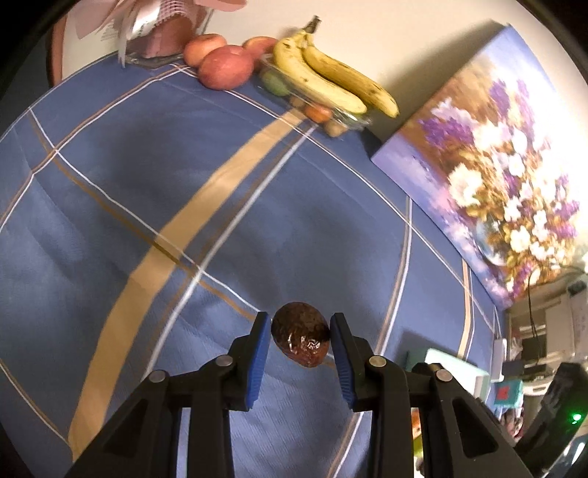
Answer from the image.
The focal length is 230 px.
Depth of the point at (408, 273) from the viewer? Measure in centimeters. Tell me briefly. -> 27.3cm.
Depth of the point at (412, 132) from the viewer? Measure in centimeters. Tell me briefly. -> 26.9cm.
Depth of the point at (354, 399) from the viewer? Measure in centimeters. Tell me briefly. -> 6.1cm.
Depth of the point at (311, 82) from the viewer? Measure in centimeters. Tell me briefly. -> 23.4cm.
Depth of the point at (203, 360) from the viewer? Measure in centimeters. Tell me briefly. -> 14.3cm.
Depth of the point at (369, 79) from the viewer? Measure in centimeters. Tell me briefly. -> 24.0cm.
